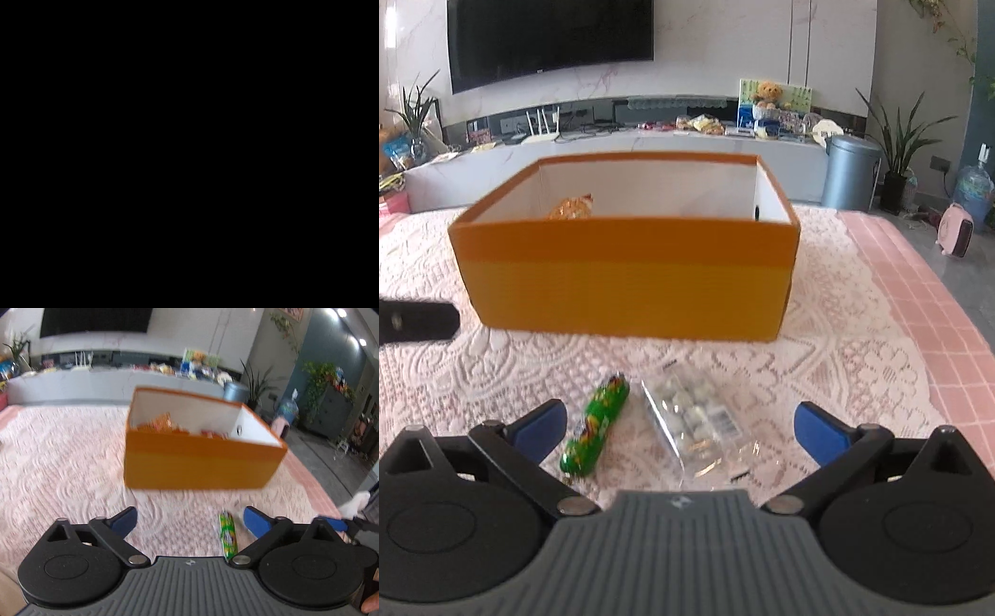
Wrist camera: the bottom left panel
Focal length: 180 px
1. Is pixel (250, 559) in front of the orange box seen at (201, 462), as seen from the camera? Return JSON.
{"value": true}
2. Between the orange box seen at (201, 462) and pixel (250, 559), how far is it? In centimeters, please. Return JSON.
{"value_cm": 21.6}
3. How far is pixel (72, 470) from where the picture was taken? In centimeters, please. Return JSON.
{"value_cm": 28.0}
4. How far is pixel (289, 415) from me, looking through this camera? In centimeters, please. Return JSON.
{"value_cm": 208.6}
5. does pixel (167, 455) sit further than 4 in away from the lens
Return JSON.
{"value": true}
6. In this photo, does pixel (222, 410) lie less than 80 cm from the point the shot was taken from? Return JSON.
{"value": true}
